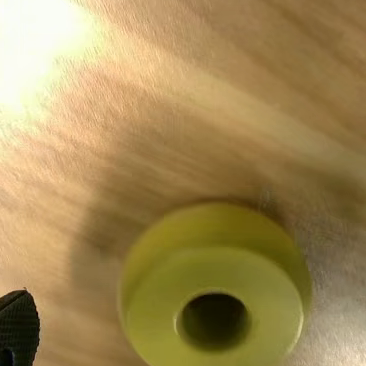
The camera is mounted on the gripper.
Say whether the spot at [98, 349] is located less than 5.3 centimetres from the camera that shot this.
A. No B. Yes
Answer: A
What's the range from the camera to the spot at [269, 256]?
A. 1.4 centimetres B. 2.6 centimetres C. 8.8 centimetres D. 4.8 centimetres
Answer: C
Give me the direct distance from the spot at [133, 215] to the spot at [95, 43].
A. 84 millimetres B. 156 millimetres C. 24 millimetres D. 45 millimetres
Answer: D
